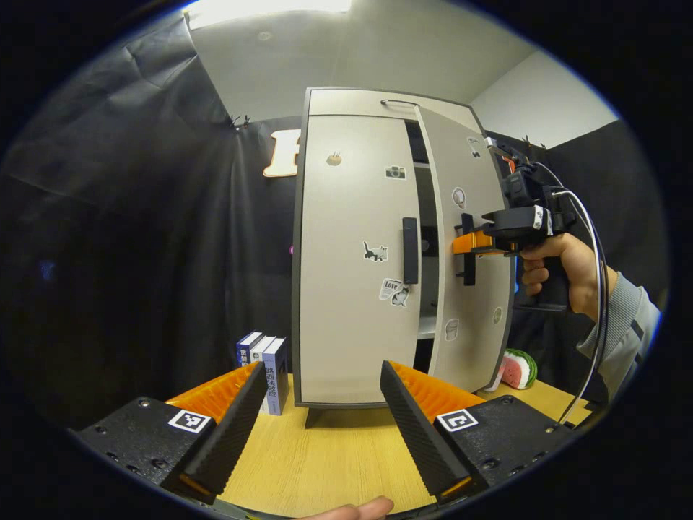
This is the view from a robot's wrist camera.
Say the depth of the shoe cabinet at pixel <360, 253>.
44.6 cm.

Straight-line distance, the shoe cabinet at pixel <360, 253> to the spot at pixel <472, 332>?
28.9 cm.

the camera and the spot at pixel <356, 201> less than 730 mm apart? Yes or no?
Yes.

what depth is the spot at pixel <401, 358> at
43.9 cm.

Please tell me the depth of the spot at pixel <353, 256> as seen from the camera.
44.5 cm.

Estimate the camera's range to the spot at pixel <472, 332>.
38.5 cm.

